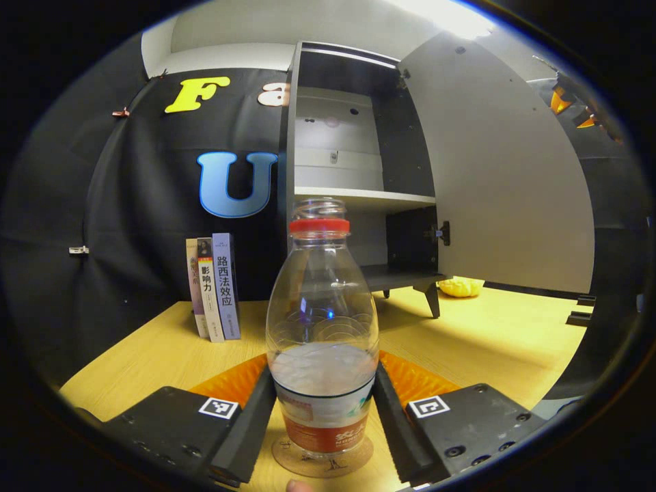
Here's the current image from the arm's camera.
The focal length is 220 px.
[request] Range to the surface at 436,257? Round it.
[reply] 20 inches.
[request] From where the camera sits, does the surface at 316,359 lie nearer than the surface at 212,241? True or false?
[reply] True.
[request] The surface at 223,342 — depth? Round it.
[reply] 15 inches.
[request] Where along the depth axis is the surface at 404,296, counting from the camera? Round it.
[reply] 30 inches.
